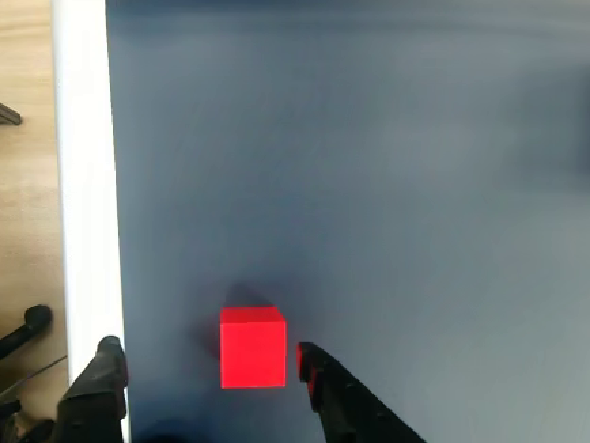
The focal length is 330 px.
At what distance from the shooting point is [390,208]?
20.6 centimetres

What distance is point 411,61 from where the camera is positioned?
0.21m

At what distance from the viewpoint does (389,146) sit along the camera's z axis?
20.6 centimetres

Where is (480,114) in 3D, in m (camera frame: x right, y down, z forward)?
(0.103, -0.060, 0.217)

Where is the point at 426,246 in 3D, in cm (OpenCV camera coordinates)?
(7.4, 1.6, 20.9)

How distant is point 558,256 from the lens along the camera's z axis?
0.740 ft

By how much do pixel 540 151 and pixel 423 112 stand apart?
2.89 inches

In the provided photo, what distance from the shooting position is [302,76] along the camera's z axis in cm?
19.7

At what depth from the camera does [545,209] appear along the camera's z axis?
224 millimetres

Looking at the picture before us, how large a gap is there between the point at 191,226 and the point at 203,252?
0.02 metres

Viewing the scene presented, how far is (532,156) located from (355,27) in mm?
127

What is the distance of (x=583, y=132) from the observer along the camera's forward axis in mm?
230

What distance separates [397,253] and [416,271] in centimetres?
1.5

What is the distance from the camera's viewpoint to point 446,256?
0.695 feet
